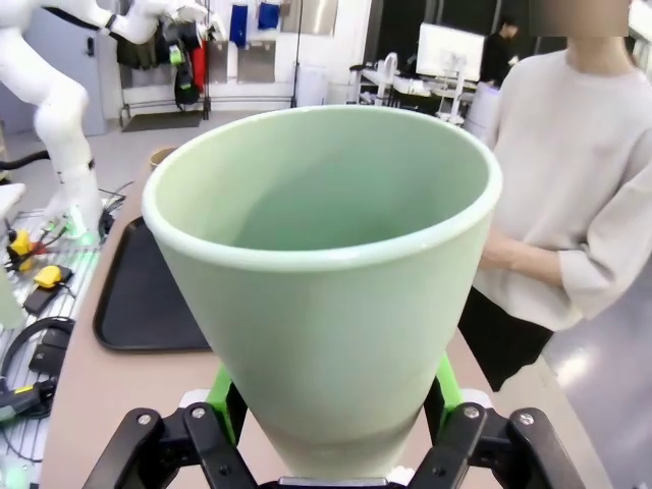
Depth-wise, of the surface at (39,177) and the surface at (382,349), the nearer is the surface at (382,349).
Compared with the surface at (636,189), the surface at (587,265) is farther from the lens by 9.7 cm.
The estimated depth of the surface at (32,303) from the camera is 63.5 cm.
The camera sees the surface at (250,20) at a depth of 329.7 cm.
The surface at (472,105) has a depth from the camera of 279.9 cm.
The Euclidean distance from the surface at (587,265) to the surface at (636,189) measures 15.3 cm.
